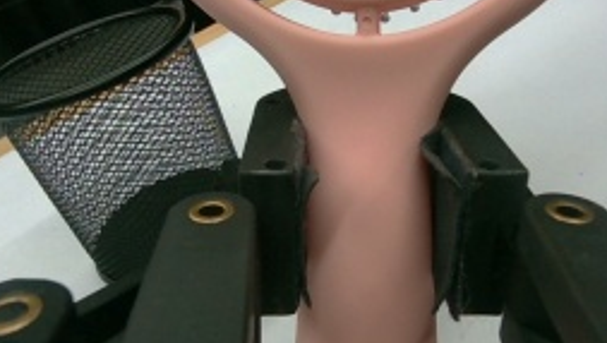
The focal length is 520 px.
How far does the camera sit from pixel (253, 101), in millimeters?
356 millimeters
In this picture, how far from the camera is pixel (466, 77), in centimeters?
30.9 centimeters
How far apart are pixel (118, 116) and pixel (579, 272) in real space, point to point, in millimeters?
164 millimeters
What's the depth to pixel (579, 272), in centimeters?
6.0 centimeters
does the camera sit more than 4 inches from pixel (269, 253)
no
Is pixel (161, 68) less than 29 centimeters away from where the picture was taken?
yes
